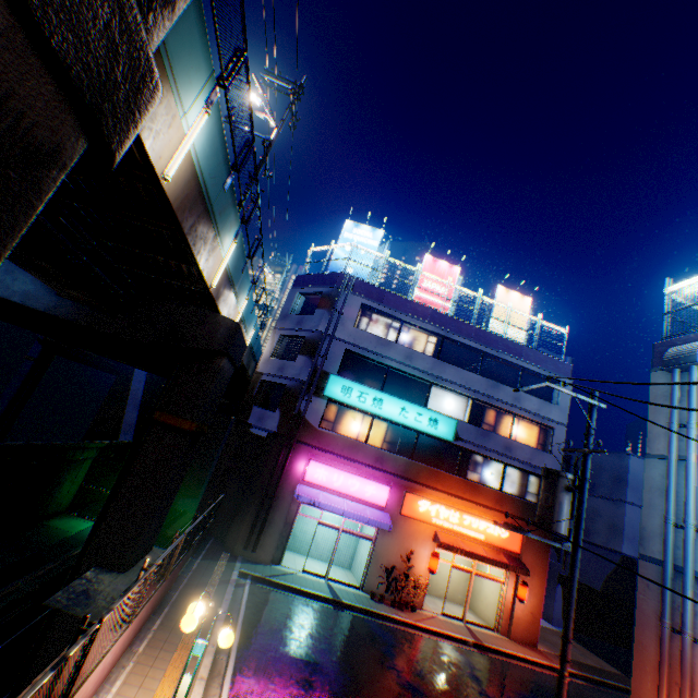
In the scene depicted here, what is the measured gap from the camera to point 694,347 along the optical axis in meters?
10.6

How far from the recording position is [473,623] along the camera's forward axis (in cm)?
1805

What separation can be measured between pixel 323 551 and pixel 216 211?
61.8 ft

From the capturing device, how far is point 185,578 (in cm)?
1241

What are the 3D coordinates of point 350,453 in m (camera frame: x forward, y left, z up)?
(18.50, -0.09, -5.52)

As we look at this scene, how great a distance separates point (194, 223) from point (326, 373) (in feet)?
38.5

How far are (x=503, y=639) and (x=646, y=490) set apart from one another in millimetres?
12027

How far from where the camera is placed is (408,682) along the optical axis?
1116cm

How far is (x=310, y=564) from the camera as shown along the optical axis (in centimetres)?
1859

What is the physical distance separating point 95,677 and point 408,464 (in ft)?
48.9

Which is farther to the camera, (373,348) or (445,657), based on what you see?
(373,348)

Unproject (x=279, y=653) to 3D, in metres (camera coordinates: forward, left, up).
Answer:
(10.31, 2.05, -9.01)

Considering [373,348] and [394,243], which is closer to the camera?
[373,348]

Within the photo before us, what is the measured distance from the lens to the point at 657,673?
8703mm

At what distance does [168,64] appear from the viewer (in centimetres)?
576

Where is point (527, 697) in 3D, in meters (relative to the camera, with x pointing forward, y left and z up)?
(12.82, -6.55, -12.80)

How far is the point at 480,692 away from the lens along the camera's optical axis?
39.6ft

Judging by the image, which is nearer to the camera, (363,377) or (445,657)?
(445,657)

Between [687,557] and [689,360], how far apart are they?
5517 mm

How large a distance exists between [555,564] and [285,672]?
75.7ft

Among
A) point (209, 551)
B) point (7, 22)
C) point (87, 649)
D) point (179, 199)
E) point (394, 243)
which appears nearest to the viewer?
point (7, 22)

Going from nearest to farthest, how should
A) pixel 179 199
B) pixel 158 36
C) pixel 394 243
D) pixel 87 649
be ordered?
1. pixel 158 36
2. pixel 87 649
3. pixel 179 199
4. pixel 394 243

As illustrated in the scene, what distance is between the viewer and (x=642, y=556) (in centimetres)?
1027
